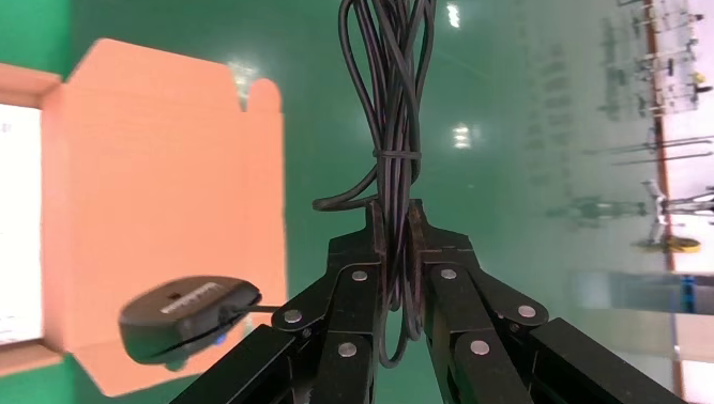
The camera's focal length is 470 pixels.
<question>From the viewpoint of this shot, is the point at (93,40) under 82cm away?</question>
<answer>Yes.</answer>
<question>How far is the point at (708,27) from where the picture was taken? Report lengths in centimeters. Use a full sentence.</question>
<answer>The camera sees the point at (708,27) at a depth of 332.0cm.</answer>
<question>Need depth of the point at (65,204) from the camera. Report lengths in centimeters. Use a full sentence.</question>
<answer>The distance from the camera to the point at (65,204) is 39.8cm.</answer>
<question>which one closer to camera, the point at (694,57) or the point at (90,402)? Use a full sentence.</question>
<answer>Depth-wise, of the point at (694,57) and the point at (90,402), the nearer is the point at (90,402).</answer>
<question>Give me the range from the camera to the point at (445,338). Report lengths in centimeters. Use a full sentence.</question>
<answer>The range from the camera to the point at (445,338) is 9.6cm.</answer>
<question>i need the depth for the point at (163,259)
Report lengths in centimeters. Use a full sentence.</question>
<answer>The distance between the camera and the point at (163,259) comes out to 44.4cm.</answer>
